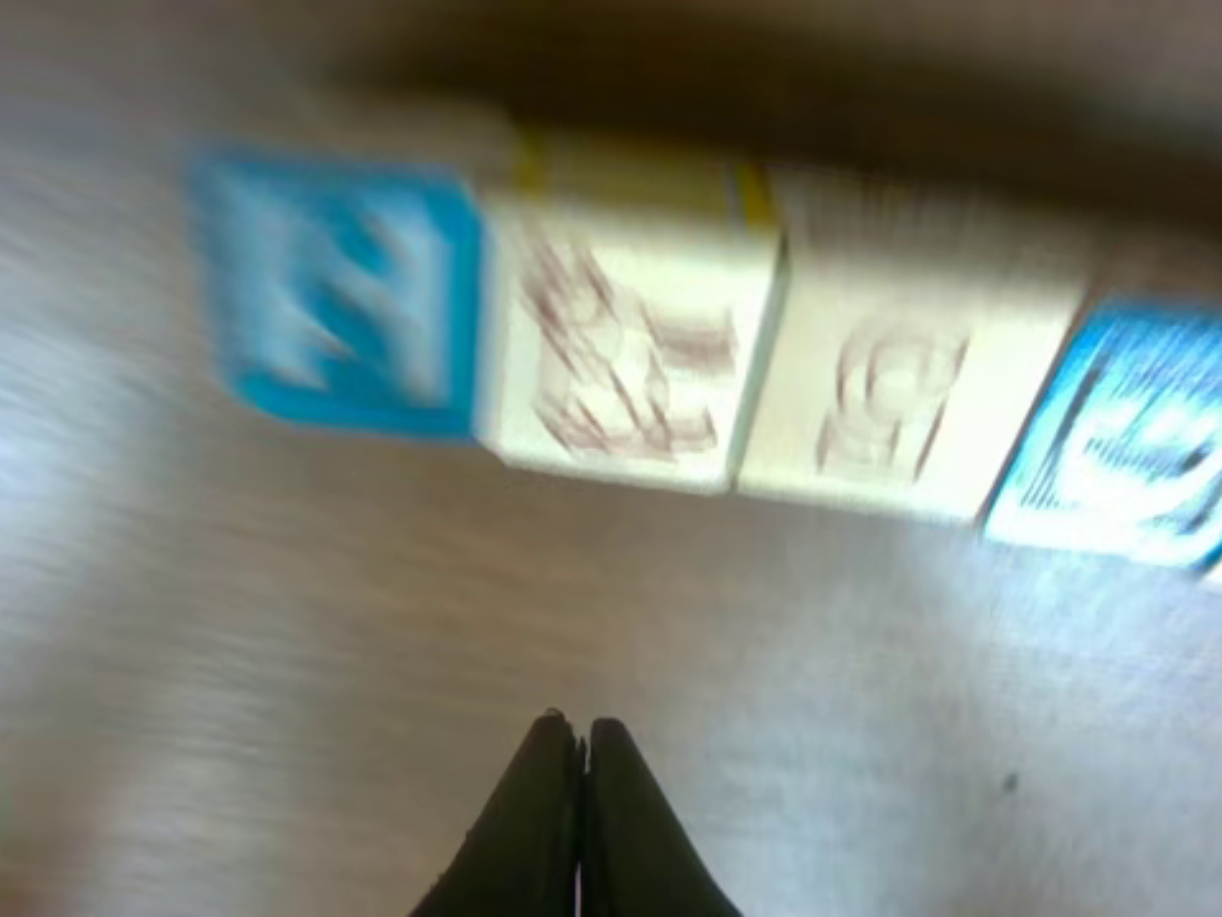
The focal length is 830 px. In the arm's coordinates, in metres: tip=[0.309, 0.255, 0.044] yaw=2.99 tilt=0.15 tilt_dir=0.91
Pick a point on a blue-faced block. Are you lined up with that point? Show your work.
Blue-faced block: at (1190, 398)
Going straight down, the gripper lands at: (600, 505)
Gap right in the image ≈ 0.063 m
Gap up in the image ≈ 0.041 m
Image right, in the arm's axes = (cos(yaw), sin(yaw)) = (cos(2.99), sin(2.99)) = (-0.989, 0.151)
Image up, in the arm's axes = (-sin(yaw), cos(yaw)) = (-0.151, -0.989)
Move = gap right × image right + gap up × image up = 0.063 × (-0.989, 0.151) + 0.041 × (-0.151, -0.989) = (-0.068, -0.031) m
New position = tip + move = (0.309, 0.255) + (-0.068, -0.031) = (0.241, 0.224) m
Length of the move = √((-0.068)² + (-0.031)²) = 0.075 m
Lined up (within 0.02 m)? 0.075 ≥ 0.02, so no
